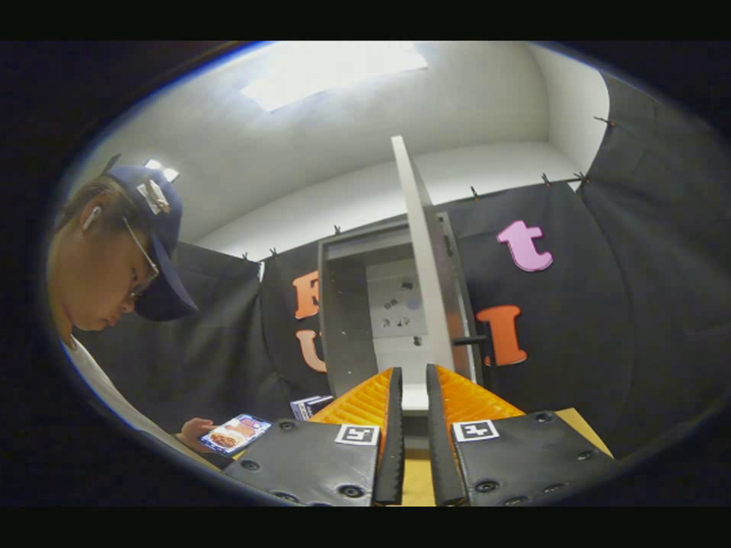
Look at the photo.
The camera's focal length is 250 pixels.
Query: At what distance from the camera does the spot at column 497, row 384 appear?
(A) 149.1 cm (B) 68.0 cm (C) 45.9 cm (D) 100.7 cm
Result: B
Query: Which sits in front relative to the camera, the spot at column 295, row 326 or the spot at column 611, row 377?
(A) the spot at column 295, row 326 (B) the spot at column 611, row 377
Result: B
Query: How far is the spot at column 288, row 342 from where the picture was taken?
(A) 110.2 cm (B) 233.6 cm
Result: A
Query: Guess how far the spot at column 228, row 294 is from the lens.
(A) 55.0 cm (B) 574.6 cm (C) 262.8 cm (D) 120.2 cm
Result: D
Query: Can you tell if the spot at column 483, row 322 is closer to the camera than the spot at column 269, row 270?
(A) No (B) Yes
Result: B
